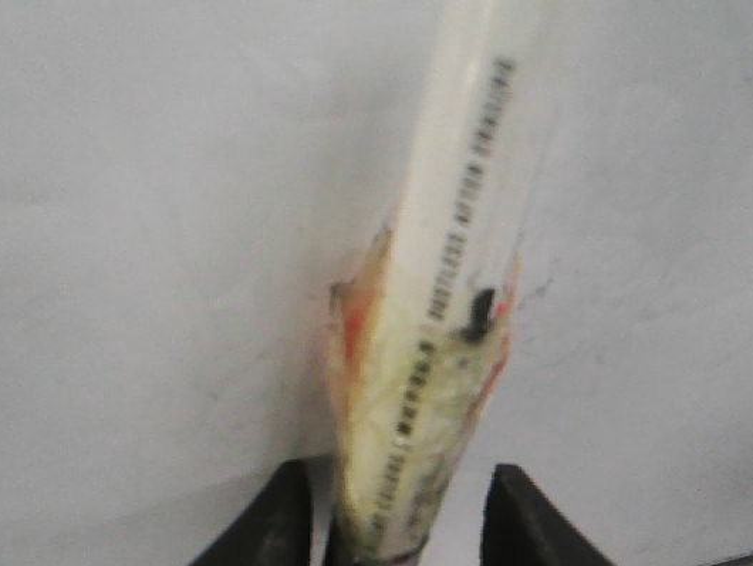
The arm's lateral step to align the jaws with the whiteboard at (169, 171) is 2.8 centimetres to the left.
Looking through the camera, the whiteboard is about 8.7 centimetres away.
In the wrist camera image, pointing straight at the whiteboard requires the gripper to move up.
